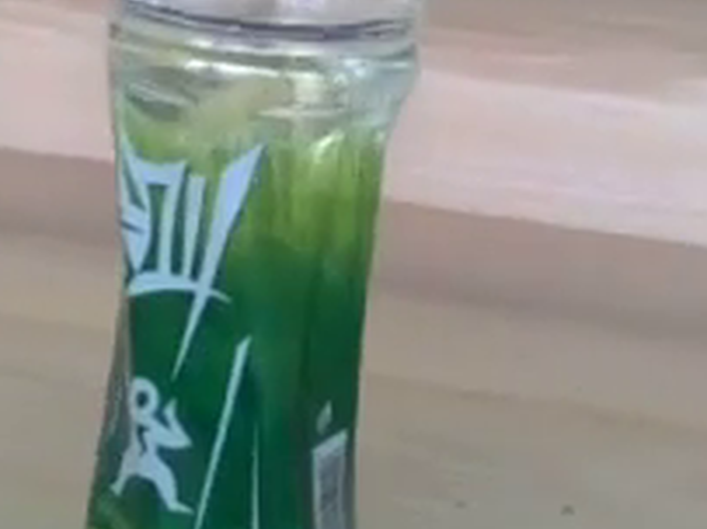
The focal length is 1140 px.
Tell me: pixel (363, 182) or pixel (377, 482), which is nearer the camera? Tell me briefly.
Should be pixel (363, 182).
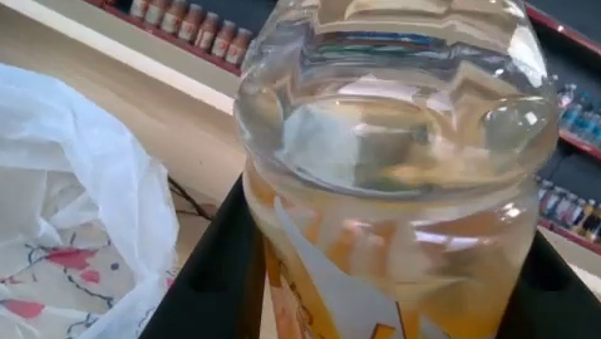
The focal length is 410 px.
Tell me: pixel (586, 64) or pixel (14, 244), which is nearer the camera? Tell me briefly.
Should be pixel (14, 244).
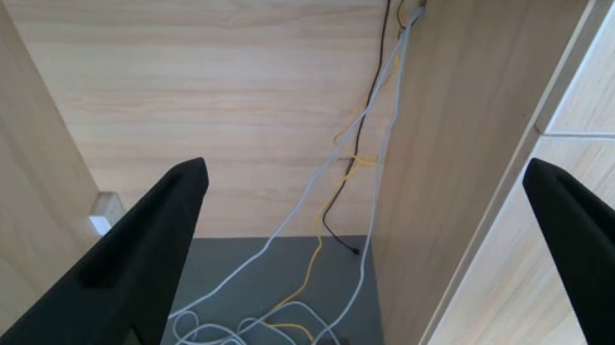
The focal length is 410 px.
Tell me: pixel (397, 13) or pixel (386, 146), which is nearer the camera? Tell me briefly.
Should be pixel (397, 13).
